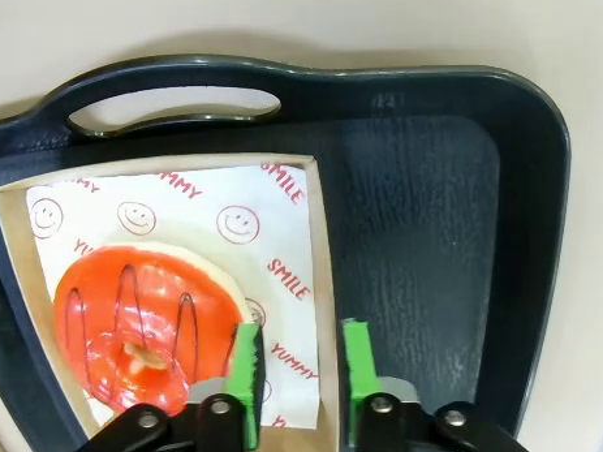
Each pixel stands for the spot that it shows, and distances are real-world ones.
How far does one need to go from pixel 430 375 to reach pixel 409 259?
6.7 cm

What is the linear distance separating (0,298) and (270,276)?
0.16m

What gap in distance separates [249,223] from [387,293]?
6.8 cm

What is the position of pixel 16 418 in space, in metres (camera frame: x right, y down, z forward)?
(-0.175, 0.119, 0.236)

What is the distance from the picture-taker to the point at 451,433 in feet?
0.29

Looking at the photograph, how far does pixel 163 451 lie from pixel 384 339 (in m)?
0.14

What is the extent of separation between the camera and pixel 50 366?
0.808 ft

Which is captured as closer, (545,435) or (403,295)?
(403,295)

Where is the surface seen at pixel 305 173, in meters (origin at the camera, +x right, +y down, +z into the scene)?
(0.002, -0.020, 0.179)

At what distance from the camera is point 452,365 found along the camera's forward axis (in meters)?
0.21

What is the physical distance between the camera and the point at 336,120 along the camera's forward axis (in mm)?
174

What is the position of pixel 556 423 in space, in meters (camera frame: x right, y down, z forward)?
(0.152, 0.117, 0.234)

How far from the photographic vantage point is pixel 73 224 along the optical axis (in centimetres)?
18.6

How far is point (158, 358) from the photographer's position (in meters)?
0.17

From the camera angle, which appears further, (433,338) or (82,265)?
(433,338)

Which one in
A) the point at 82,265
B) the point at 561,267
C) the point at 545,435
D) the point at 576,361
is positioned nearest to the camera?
the point at 82,265

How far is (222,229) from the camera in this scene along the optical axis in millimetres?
187

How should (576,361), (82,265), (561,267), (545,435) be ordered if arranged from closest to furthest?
(82,265) → (561,267) → (576,361) → (545,435)

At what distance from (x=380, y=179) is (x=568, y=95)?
0.09 metres

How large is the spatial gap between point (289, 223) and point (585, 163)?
0.13m

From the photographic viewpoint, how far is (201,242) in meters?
0.19

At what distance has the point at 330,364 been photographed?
0.683 feet

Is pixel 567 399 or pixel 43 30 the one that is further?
pixel 567 399
